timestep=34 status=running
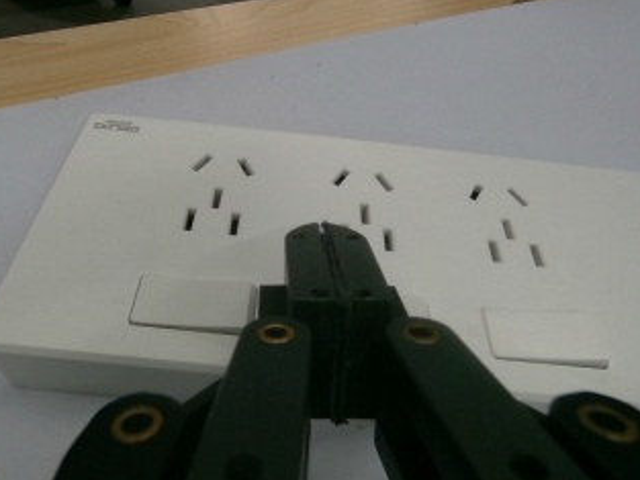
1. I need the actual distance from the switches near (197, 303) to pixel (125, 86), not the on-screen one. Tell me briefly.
I get 5.3 inches.
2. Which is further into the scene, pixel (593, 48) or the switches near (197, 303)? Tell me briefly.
The more distant is pixel (593, 48).
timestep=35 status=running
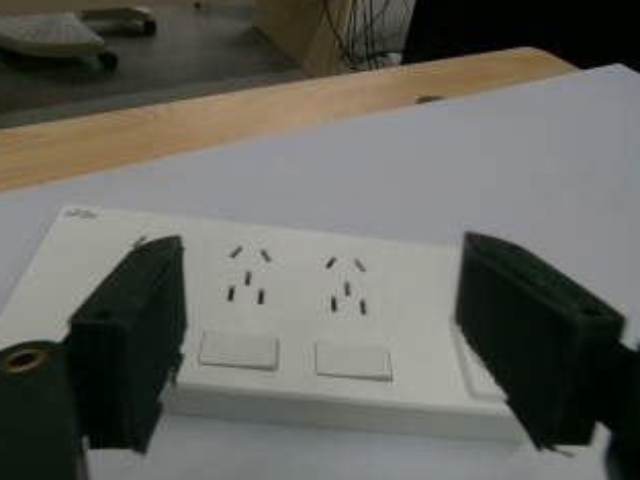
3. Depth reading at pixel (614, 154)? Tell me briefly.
15.0 inches, roughly.
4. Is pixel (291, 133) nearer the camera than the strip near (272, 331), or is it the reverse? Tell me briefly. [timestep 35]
The strip near (272, 331), by the look of it.
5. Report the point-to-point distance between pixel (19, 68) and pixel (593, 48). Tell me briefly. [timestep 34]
Around 12.9 inches, point to point.
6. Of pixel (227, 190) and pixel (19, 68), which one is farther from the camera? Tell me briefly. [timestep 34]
I think pixel (19, 68).
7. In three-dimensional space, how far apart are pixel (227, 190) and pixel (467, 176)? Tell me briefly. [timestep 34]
3.1 inches
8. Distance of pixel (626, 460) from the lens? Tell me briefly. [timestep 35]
2.7 inches or so.
